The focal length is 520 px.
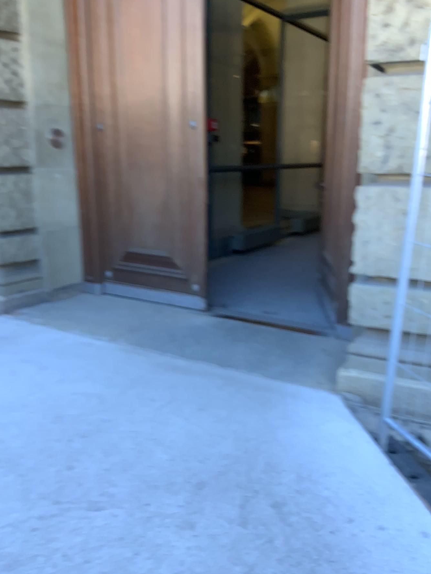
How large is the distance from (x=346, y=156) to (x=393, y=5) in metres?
0.94

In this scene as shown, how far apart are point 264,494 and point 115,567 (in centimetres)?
63

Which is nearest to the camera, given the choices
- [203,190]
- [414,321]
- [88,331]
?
[414,321]

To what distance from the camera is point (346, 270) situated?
3.25 metres

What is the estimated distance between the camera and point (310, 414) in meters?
2.66

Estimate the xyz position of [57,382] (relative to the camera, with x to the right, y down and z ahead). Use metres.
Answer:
(-0.92, 0.56, 3.08)

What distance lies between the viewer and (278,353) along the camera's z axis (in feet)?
11.1

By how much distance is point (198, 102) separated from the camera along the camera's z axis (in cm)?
395

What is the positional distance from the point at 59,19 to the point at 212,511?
4.03 m

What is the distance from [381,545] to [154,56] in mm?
3622

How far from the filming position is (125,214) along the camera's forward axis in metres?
4.52

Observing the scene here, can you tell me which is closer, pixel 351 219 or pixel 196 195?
pixel 351 219

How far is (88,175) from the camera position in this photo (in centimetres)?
462

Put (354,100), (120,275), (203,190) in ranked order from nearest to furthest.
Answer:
(354,100) → (203,190) → (120,275)

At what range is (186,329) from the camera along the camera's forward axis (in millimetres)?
3878

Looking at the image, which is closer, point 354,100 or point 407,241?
point 407,241

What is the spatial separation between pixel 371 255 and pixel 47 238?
2975 millimetres

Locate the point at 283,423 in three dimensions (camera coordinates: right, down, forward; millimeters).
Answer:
(336, 676, 2585)

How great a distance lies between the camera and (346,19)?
3.29m

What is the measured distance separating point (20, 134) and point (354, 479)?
363cm

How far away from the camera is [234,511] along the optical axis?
202 cm

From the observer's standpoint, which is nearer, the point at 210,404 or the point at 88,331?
the point at 210,404

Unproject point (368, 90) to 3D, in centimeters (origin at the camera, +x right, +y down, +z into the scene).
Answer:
(73, -94, 248)
